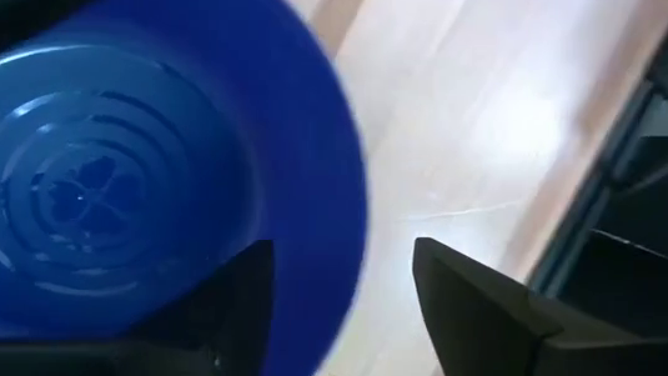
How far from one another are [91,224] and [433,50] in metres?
0.13

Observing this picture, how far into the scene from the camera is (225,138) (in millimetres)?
124

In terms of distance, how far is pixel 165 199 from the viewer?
120 mm

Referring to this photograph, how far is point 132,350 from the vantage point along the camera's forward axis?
3.6cm

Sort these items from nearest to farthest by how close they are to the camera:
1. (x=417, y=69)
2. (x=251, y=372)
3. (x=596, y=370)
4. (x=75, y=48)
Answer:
(x=596, y=370)
(x=251, y=372)
(x=75, y=48)
(x=417, y=69)

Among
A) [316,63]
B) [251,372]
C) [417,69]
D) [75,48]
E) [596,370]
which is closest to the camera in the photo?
[596,370]

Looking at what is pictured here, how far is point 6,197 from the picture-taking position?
0.10m

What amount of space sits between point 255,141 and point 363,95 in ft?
0.14

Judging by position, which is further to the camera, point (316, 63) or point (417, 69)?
point (417, 69)

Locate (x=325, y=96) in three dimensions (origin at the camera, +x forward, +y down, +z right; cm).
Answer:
(12.9, -2.9, -0.3)

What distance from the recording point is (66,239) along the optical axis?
4.33 inches

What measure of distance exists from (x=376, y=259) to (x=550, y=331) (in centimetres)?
9.8

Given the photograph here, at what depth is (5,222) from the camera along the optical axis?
0.339ft

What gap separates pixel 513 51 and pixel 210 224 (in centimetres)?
13.7

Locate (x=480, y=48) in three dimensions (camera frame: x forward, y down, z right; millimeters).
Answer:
(160, -54, 57)

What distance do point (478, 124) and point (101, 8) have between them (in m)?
0.14

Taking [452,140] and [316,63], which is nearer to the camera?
[316,63]

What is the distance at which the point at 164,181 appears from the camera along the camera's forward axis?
0.390 feet

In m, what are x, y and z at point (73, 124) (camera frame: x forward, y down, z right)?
(0.107, -0.018, -0.072)

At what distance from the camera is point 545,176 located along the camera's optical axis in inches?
7.39

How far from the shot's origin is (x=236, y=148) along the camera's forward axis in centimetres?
12.6

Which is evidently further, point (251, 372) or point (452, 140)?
point (452, 140)

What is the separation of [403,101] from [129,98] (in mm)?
93
